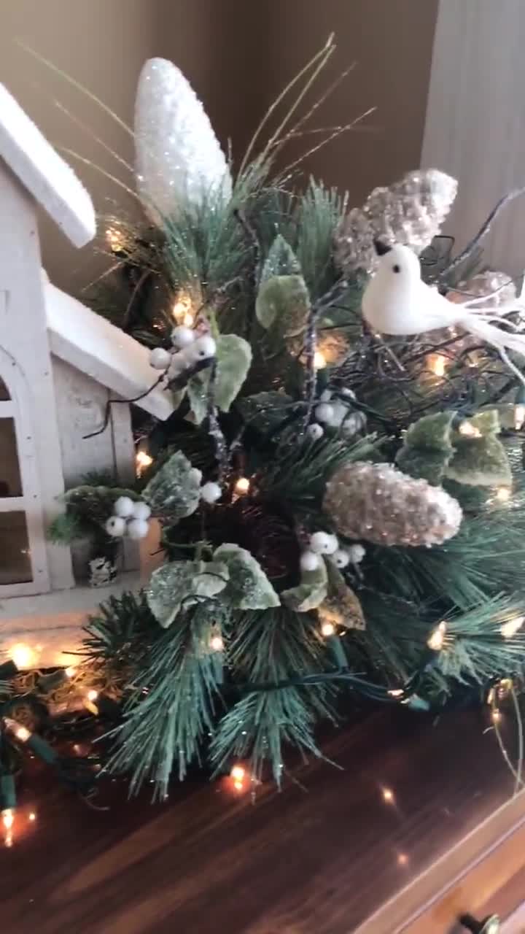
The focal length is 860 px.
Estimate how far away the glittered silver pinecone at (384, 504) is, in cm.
56.0
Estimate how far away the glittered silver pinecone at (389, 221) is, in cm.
59.0
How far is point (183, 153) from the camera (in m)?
0.670
